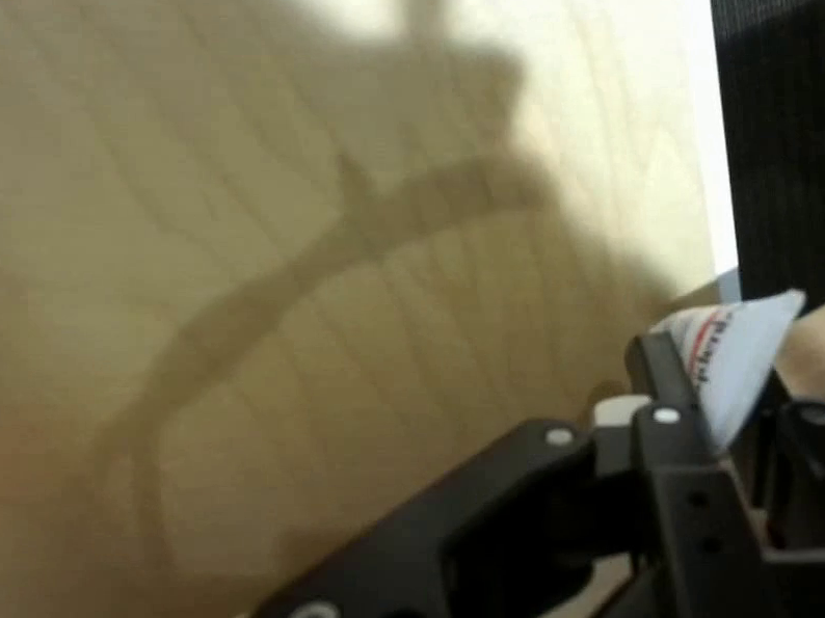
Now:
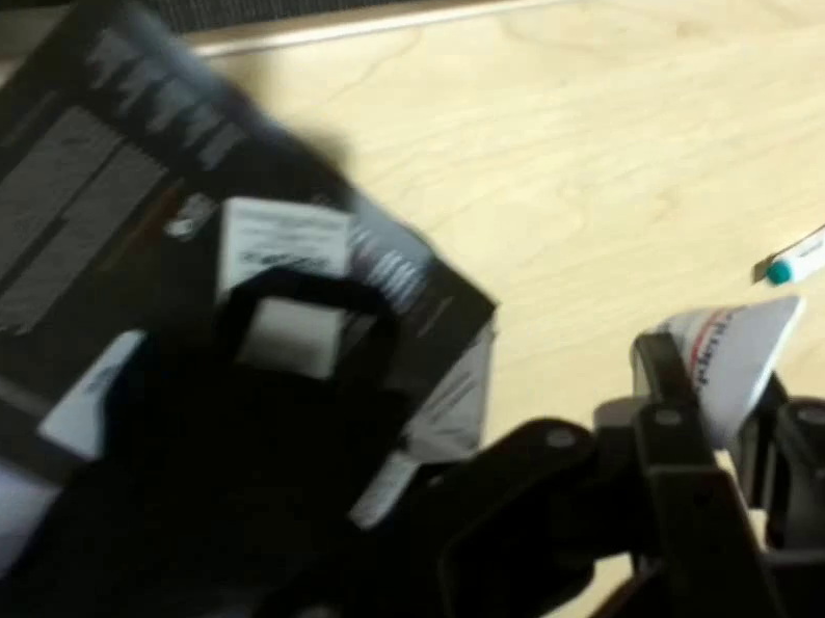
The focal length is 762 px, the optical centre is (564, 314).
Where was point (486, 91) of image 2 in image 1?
out of view
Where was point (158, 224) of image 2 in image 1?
out of view
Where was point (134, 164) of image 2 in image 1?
out of view
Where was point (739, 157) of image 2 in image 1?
out of view
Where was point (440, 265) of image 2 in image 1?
out of view
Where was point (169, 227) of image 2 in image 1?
out of view
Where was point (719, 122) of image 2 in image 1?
out of view
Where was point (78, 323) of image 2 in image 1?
out of view
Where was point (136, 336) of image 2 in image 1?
out of view
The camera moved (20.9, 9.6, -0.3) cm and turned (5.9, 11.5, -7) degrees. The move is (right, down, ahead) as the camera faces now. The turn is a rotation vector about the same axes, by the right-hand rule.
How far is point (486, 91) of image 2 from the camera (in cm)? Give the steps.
Match in image 1: out of view, so can't triangulate
Estimated depth: about 27.6 cm
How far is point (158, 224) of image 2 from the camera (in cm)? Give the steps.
Match in image 1: out of view, so can't triangulate
Estimated depth: about 23.3 cm
